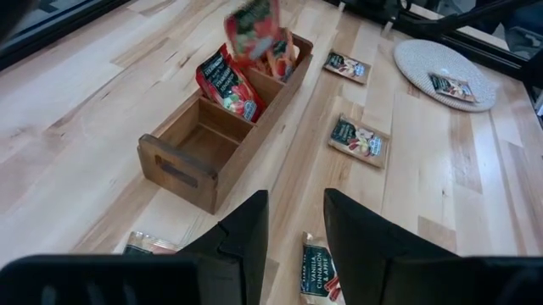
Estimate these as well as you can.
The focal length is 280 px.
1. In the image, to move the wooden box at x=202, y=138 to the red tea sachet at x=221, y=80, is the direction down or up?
Up.
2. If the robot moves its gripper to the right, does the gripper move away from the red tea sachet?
Yep.
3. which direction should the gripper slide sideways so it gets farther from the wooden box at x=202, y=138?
Right.
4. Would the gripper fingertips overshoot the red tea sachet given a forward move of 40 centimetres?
Yep.
